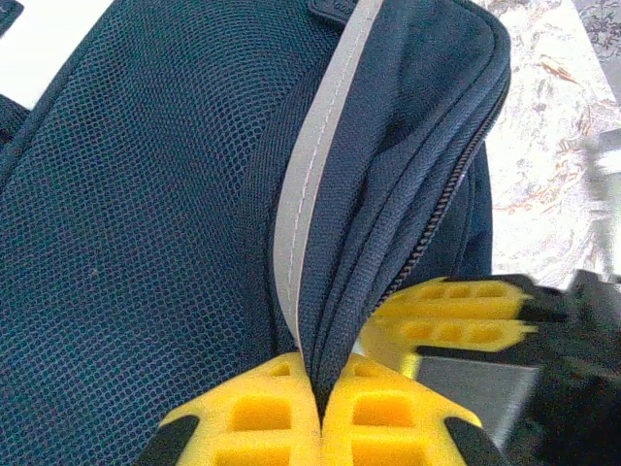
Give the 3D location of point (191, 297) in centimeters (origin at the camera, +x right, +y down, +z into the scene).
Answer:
(-4.4, 2.3, 13.6)

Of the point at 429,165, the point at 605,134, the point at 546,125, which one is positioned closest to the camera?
the point at 429,165

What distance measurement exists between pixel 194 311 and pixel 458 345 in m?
0.093

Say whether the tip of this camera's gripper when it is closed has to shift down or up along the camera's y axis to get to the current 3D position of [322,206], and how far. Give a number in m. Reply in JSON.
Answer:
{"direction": "up", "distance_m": 0.041}

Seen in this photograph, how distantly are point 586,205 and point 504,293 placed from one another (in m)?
0.268

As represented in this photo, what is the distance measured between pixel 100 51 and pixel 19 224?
0.236 ft

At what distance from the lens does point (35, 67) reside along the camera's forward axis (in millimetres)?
144

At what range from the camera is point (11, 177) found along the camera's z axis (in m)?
0.135

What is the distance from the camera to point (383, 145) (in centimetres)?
8.9

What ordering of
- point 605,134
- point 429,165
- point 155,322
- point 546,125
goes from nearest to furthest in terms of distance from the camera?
point 429,165 → point 155,322 → point 546,125 → point 605,134

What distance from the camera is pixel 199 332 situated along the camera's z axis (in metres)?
0.133

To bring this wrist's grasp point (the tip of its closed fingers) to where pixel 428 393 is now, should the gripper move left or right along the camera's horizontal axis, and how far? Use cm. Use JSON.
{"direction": "right", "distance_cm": 1.9}

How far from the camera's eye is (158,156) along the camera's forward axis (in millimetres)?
146

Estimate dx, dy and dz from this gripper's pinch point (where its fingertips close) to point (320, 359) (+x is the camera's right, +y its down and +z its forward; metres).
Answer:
(0.000, -0.009, -0.015)

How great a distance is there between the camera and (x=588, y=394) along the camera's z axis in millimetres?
113

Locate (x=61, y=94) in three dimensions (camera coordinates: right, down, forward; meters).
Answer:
(-0.095, -0.052, 0.141)

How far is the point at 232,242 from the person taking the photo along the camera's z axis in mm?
135

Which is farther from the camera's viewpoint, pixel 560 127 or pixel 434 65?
pixel 560 127

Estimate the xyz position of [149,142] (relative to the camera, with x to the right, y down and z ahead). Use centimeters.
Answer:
(-6.4, -3.5, 14.7)

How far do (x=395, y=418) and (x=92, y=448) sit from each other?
0.113 metres

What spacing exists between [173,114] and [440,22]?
0.099 meters

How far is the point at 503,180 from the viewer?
0.315m

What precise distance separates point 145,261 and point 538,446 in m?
0.150

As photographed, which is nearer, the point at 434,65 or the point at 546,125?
the point at 434,65

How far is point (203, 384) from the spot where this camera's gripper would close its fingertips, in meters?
0.057

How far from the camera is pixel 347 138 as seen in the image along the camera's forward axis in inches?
3.52

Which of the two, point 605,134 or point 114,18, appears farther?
point 605,134
